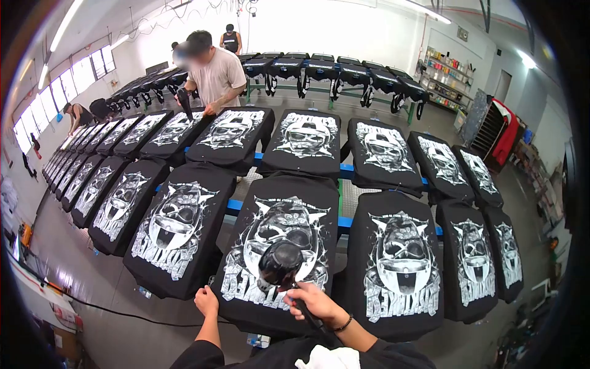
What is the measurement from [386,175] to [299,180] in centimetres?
47.4

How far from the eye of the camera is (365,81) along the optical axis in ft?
7.53

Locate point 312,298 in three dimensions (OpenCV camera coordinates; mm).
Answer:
(44, 222, 320)

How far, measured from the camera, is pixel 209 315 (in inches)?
17.36

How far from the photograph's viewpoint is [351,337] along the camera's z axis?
29.2 centimetres

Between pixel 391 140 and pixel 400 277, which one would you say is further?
pixel 391 140

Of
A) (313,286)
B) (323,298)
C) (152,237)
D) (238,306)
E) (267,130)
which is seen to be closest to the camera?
(323,298)

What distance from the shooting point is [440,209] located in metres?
0.79

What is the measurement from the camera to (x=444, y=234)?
70.0 cm

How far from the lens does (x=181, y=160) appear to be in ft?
3.38

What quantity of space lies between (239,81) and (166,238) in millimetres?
1176

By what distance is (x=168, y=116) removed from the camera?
1.43 meters

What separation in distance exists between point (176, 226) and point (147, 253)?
19.7 centimetres

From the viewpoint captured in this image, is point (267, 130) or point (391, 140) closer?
point (391, 140)

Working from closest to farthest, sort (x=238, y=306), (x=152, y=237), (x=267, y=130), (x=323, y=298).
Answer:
(x=323, y=298), (x=238, y=306), (x=152, y=237), (x=267, y=130)

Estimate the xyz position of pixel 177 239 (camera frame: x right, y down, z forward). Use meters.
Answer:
(-0.474, 0.231, 0.678)

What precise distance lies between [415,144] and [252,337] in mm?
1512

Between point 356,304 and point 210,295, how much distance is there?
502 millimetres

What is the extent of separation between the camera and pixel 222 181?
2.937ft

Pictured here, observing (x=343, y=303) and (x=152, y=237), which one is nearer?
(x=343, y=303)

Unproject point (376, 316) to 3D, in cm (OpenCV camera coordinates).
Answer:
(29.7, 44.7, 48.0)

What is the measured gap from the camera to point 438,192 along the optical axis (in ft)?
2.72

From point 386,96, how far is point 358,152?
2151mm
